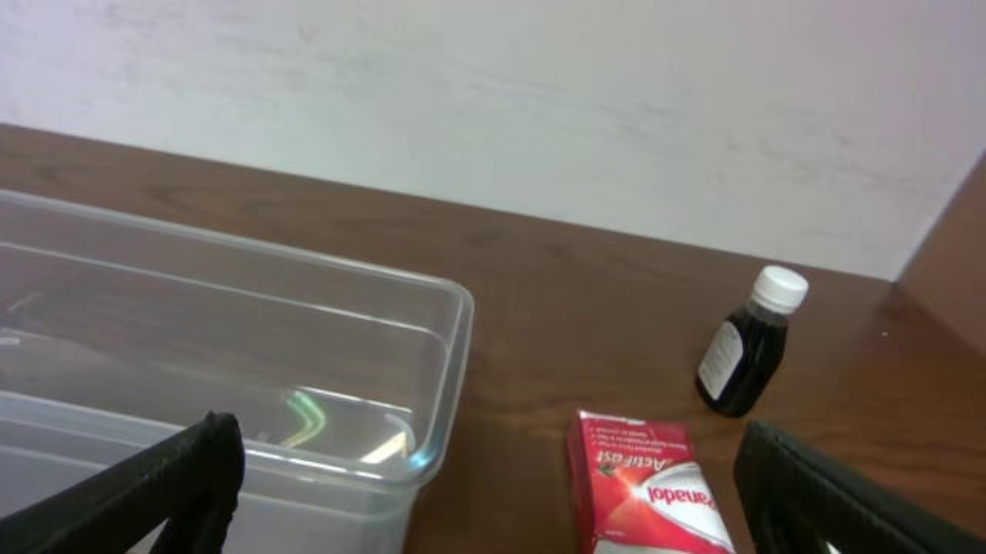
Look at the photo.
If the gripper closed right now aiming at the white cap @ (781, 285), on which side of the gripper, from the camera's view, would the white cap @ (781, 285) be left behind, left or right?
right
Should someone who says the white cap @ (781, 285) appears left of the gripper in the wrist camera view be corrected?
yes
